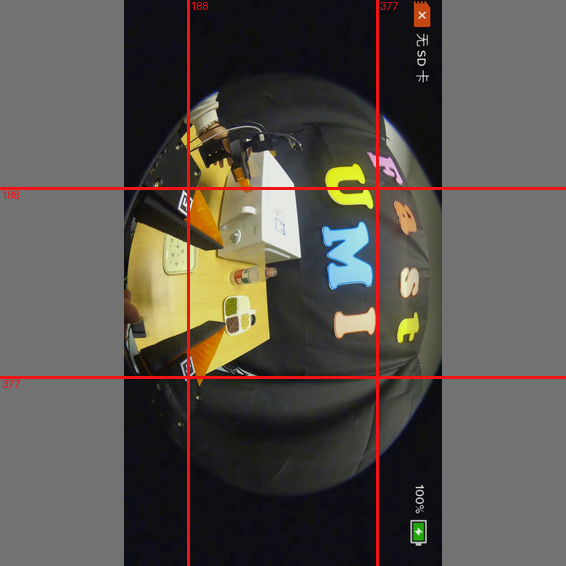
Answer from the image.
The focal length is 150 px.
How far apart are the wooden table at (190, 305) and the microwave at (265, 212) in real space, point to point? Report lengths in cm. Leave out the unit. 37.6
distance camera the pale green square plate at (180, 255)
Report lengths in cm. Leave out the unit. 32.1
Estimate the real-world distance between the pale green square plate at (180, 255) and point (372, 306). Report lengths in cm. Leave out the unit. 99.2
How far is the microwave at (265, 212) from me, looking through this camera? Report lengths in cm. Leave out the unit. 35.2
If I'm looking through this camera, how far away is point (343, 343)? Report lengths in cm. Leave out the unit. 68.9
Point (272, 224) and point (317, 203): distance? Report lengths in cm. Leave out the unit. 50.9
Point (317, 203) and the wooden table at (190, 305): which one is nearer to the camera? wooden table at (190, 305)
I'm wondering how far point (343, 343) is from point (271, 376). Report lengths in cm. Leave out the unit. 59.1
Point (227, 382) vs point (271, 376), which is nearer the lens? point (227, 382)
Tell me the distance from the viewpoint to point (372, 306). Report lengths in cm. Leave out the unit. 61.7
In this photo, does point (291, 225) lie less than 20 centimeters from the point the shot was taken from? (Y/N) N.
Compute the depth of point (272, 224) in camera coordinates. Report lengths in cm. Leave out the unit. 39.0
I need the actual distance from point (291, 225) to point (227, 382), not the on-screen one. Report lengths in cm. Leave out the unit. 97.8
